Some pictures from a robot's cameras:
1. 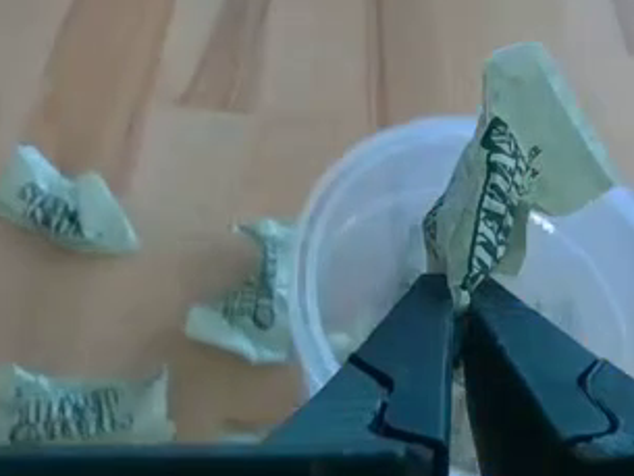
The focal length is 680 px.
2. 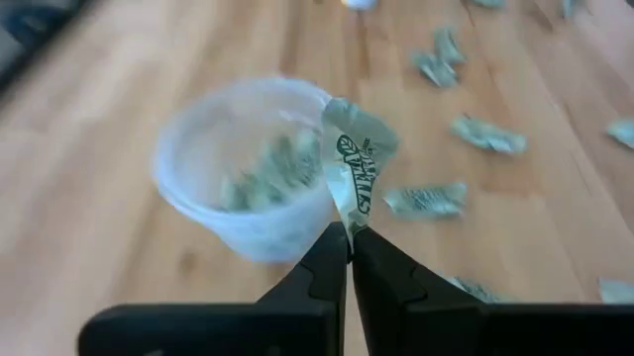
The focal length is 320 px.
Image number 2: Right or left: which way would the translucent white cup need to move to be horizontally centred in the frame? right
